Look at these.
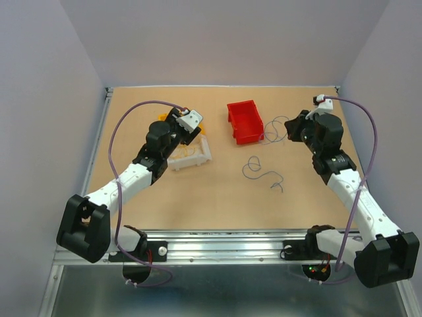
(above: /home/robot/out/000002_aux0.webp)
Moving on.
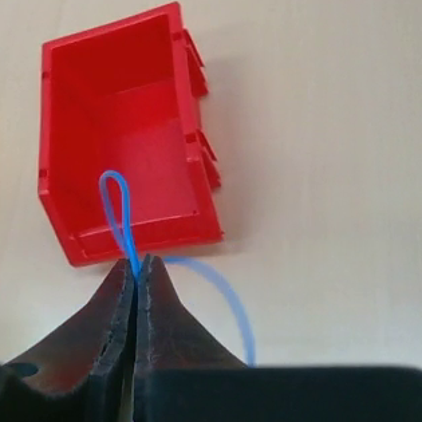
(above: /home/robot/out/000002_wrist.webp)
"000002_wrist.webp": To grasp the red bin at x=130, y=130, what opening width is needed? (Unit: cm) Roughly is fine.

about 12 cm

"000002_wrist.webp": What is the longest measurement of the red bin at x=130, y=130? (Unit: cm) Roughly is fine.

about 18 cm

